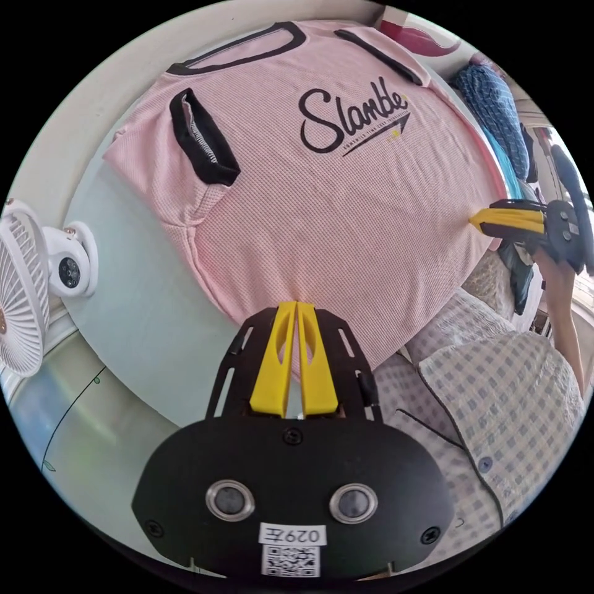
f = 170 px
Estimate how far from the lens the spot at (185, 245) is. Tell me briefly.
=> About 6 in.
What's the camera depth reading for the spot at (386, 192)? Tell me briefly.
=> About 7 in.
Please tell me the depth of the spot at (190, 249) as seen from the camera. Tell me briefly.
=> Somewhere near 6 in.
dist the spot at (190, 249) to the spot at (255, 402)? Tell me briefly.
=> 6 in or so.
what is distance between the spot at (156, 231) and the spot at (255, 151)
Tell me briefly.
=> roughly 6 in
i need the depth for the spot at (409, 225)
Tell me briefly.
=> Approximately 7 in.
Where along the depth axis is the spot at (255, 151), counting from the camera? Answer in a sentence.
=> The depth is 5 in.
